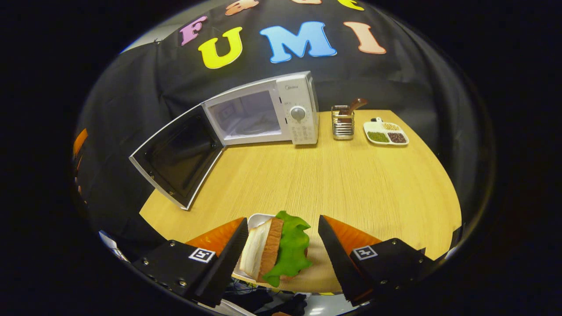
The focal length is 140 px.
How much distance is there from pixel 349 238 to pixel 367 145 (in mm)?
395

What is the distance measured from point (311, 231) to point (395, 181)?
245mm

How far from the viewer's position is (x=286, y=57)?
0.526m

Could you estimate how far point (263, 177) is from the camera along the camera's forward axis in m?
0.375

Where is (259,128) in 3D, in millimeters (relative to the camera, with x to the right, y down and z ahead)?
(-85, -141, 514)

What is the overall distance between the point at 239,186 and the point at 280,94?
0.307 m

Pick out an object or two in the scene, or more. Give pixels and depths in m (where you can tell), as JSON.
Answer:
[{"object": "cutlery holder", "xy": [342, 123], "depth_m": 0.403}, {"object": "sandwich", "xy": [276, 247]}, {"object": "microwave oven", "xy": [268, 112], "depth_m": 0.493}, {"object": "wooden table", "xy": [351, 184], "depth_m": 0.294}, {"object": "small white tray", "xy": [255, 219]}, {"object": "divided dish", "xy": [386, 133], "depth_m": 0.399}]

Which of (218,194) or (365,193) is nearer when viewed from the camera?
(365,193)

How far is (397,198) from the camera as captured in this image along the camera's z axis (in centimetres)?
22.3

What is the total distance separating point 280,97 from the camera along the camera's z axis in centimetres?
36.6

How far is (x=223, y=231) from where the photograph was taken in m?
0.105

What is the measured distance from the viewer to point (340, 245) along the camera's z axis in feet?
0.270

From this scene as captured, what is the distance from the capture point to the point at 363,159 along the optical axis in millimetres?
349

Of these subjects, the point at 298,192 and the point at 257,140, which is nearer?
the point at 298,192

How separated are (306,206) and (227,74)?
84.0 cm

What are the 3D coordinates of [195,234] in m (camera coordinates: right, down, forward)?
(-0.212, 0.204, 0.251)

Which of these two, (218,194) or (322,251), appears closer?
(322,251)

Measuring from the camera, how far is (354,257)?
6.1 cm
